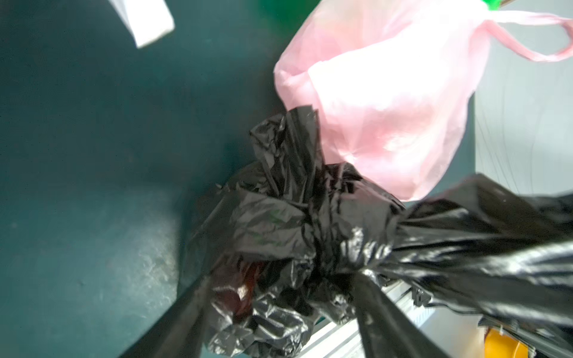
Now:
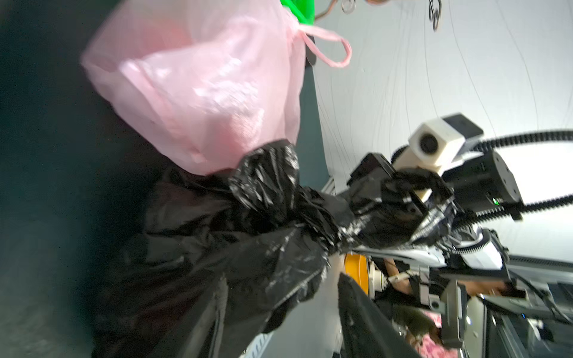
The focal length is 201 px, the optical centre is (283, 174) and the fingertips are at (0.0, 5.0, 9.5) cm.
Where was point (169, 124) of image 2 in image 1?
[330, 121]
